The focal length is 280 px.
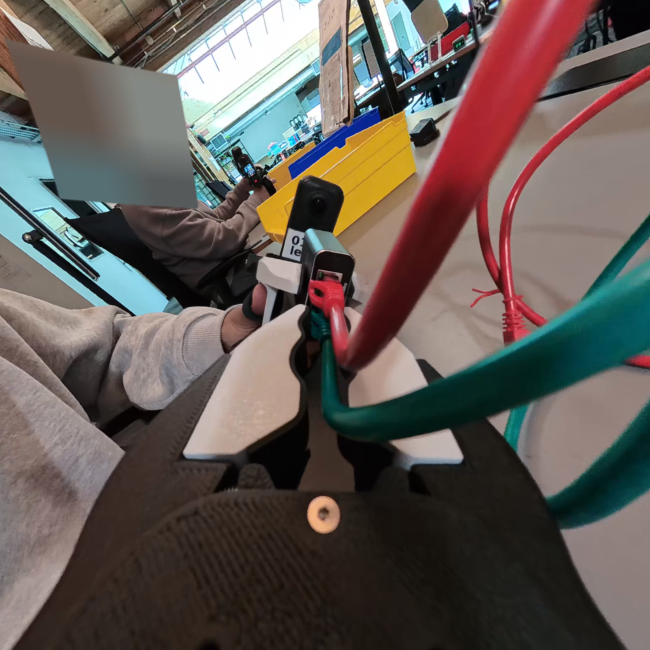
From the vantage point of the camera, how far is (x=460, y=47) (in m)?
1.88

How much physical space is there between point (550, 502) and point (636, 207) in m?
0.27

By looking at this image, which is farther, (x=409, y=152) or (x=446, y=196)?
(x=409, y=152)

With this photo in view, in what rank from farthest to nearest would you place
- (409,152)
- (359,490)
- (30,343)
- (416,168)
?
1. (416,168)
2. (409,152)
3. (30,343)
4. (359,490)

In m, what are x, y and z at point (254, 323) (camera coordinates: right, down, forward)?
(-0.062, -0.001, 0.243)

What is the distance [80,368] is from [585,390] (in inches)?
18.07

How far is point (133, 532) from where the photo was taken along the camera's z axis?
5.1 centimetres

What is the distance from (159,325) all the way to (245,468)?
0.34 m

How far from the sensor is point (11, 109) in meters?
4.22

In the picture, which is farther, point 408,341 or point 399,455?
point 408,341

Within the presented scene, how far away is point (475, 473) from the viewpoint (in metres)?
0.06

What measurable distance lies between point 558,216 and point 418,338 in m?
0.17

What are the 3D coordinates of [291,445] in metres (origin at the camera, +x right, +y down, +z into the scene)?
(-0.009, 0.031, 0.072)

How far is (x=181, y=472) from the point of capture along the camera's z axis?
0.198 feet

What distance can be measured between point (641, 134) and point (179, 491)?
1.495 ft

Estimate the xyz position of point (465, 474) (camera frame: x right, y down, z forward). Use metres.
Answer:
(0.032, 0.033, 0.061)

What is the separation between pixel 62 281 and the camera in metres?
3.26

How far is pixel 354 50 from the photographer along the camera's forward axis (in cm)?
492.3

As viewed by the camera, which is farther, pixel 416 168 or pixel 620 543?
pixel 416 168

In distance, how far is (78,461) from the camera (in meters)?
0.23

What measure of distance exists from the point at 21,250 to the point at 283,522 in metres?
4.58

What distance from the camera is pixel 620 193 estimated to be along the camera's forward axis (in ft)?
0.75

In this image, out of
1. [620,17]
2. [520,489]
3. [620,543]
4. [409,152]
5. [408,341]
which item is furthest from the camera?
[620,17]
